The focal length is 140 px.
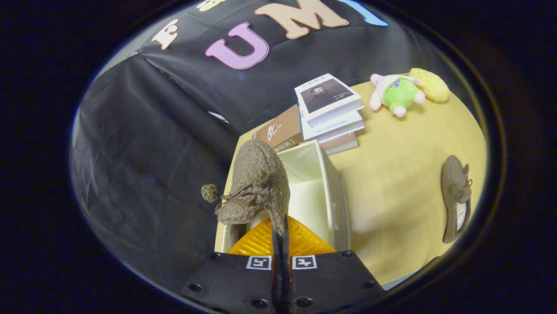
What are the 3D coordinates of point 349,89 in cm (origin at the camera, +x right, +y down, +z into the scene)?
(19.4, -24.1, 32.7)

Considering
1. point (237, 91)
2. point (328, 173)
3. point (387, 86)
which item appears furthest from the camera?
point (237, 91)

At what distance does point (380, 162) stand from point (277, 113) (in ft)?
2.37

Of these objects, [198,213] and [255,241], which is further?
[198,213]

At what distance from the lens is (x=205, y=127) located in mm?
764

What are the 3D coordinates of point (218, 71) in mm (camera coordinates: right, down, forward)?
(-372, -609, 608)

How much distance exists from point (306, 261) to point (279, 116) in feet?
1.89

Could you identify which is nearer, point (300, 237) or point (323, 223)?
point (300, 237)

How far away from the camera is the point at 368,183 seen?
287 mm

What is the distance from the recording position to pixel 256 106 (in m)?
0.83

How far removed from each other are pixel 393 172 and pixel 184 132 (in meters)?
0.91

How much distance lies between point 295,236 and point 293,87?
0.81 meters

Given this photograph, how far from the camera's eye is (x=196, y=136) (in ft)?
2.29

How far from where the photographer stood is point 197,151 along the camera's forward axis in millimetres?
676

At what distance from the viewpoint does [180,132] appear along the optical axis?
0.61 metres

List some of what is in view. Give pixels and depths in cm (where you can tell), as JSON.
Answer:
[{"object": "yellow tabletop", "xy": [400, 174], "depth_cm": 24.5}, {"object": "fleece slipper", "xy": [257, 183]}, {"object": "open cream fabric storage box", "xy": [324, 192]}, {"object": "pink-and-green plush toy", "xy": [398, 94]}]

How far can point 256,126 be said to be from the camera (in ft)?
3.14

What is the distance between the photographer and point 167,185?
481 mm
